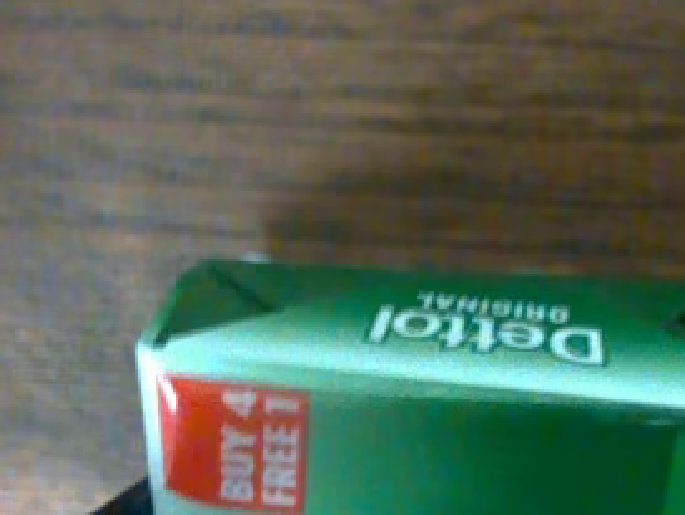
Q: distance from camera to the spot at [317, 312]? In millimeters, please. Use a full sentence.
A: Measured from the camera, the spot at [317, 312] is 75 mm away.
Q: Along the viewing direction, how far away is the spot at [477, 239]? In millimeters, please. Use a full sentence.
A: Along the camera's viewing axis, the spot at [477, 239] is 87 mm out.
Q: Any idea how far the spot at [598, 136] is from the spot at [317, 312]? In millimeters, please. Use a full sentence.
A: The segment joining the spot at [598, 136] and the spot at [317, 312] has a length of 34 mm.
